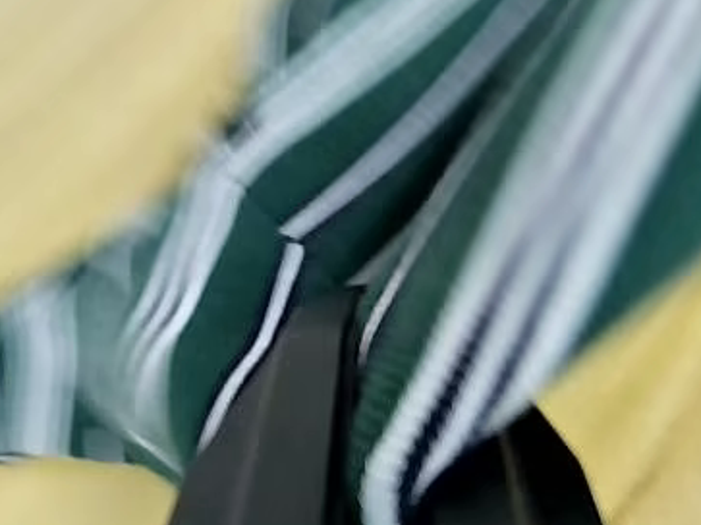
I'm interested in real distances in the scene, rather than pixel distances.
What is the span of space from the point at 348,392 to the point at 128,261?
120 millimetres

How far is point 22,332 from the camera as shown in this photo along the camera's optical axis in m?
0.168

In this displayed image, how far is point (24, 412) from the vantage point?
15.4 cm

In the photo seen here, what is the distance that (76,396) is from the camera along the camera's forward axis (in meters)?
0.152

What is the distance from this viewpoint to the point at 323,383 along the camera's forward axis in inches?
2.60

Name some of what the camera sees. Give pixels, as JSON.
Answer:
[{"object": "T-shirt", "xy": [553, 110]}]

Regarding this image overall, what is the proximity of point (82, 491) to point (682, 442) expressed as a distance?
149 mm

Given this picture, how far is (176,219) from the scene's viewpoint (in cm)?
16.5

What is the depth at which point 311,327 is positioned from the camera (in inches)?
2.90

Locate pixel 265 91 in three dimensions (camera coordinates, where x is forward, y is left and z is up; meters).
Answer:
(0.178, 0.026, 0.052)

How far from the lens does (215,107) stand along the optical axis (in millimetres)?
190

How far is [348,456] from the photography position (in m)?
0.061

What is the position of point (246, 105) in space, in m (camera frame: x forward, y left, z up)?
(0.180, 0.032, 0.048)
